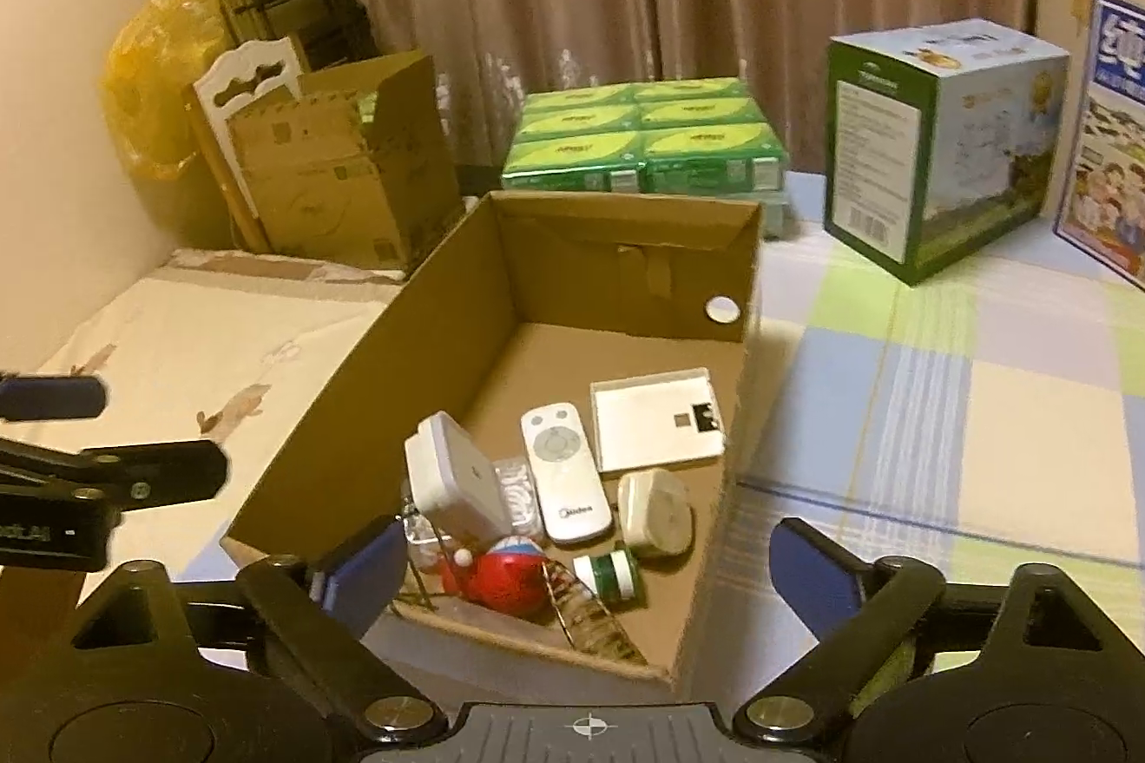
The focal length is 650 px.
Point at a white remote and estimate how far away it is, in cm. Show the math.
Location: (563, 474)
Edges: (534, 484), (595, 464)
Span in the image = √((595 − 534)² + (484 − 464)²) = 64 px
Physical span ≈ 4.2 cm
Depth = focal length × physical span ÷ span in the image = 650 × 4.2 ÷ 64 = 42.7 cm
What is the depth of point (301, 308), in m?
1.166
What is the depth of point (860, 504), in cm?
38.8
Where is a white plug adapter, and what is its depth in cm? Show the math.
Location: (450, 474)
Edges: (421, 421), (484, 548)
Span in the image = √((484 − 421)² + (548 − 421)²) = 142 px
Physical span ≈ 7.8 cm
Depth = focal length × physical span ÷ span in the image = 650 × 7.8 ÷ 142 = 35.7 cm
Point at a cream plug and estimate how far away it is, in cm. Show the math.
Location: (653, 509)
Edges: (650, 469), (660, 557)
Span in the image = √((660 − 650)² + (557 − 469)²) = 89 px
Physical span ≈ 5.1 cm
Depth = focal length × physical span ÷ span in the image = 650 × 5.1 ÷ 89 = 37.2 cm
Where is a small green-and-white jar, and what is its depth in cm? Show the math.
Location: (612, 575)
Edges: (585, 586), (640, 574)
Span in the image = √((640 − 585)² + (586 − 574)²) = 56 px
Physical span ≈ 3.1 cm
Depth = focal length × physical span ÷ span in the image = 650 × 3.1 ÷ 56 = 36.0 cm
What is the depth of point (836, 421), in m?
0.443
